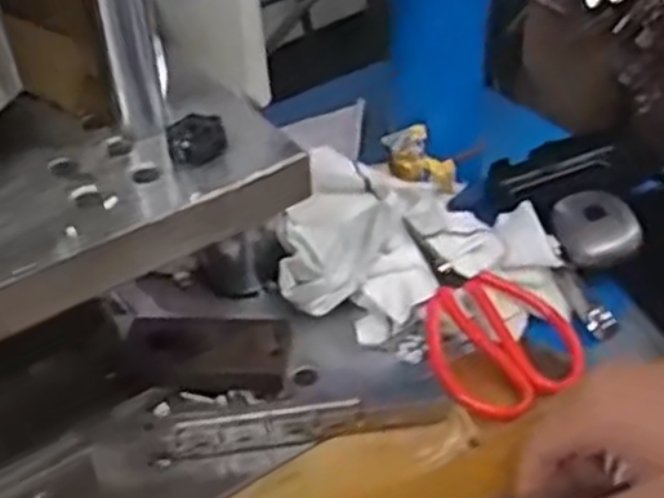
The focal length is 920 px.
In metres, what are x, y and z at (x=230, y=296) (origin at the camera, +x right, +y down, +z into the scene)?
(-0.062, 0.029, 0.558)

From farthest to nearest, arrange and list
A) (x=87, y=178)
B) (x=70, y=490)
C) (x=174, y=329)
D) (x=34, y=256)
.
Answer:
(x=174, y=329)
(x=70, y=490)
(x=87, y=178)
(x=34, y=256)

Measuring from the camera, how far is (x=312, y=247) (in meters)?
0.54

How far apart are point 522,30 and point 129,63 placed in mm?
1544

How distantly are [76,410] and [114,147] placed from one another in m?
0.17

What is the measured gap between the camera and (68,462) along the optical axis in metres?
0.47

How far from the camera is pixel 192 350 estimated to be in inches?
19.49

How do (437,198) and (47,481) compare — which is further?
(437,198)

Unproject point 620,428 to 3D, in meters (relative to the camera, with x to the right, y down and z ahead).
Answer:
(0.117, 0.073, 0.374)

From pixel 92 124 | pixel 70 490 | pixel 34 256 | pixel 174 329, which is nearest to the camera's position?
pixel 34 256

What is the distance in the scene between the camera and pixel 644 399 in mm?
377

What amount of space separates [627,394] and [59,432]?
288 mm

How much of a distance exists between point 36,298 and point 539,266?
1.024 ft

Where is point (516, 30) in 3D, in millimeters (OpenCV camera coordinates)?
(359, -426, 1797)

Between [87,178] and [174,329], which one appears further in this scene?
[174,329]

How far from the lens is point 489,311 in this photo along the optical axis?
50.6 cm

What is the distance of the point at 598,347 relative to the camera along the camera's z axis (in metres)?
0.50

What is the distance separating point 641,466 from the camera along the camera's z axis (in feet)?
1.22

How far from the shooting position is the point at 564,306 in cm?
53.0

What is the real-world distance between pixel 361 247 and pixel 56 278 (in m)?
0.21

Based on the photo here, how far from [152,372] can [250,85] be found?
16.2cm

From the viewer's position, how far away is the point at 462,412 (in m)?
0.48

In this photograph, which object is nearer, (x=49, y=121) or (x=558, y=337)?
(x=49, y=121)
